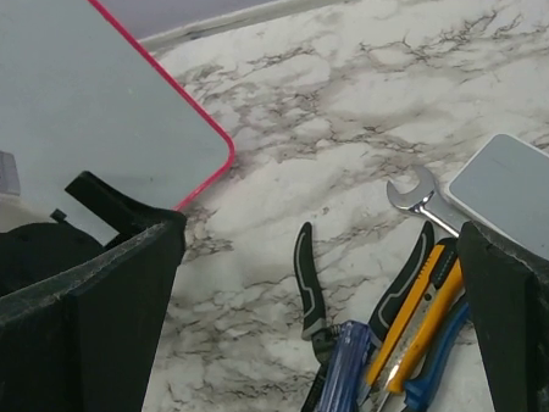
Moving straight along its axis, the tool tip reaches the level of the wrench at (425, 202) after 15 cm.
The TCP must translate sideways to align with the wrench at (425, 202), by 8 cm to the right.
